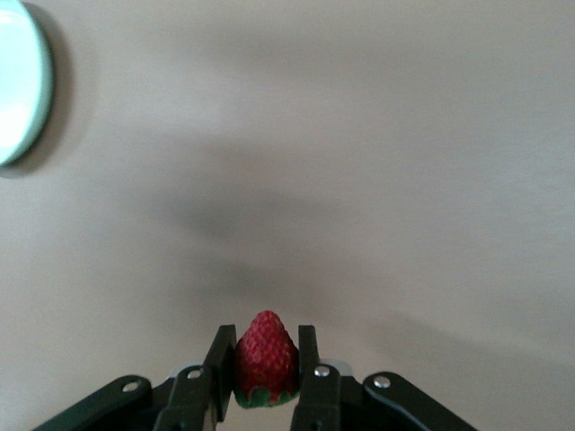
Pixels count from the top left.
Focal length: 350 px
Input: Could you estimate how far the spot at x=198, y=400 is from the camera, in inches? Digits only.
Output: 4.0
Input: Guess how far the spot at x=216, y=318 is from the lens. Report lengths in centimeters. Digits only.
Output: 30.7
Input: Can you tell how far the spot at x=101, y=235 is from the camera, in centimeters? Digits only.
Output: 35.0
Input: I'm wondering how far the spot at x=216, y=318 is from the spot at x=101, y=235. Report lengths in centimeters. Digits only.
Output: 15.0
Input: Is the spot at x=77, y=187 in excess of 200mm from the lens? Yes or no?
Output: Yes
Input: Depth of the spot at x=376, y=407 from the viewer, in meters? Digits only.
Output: 0.102
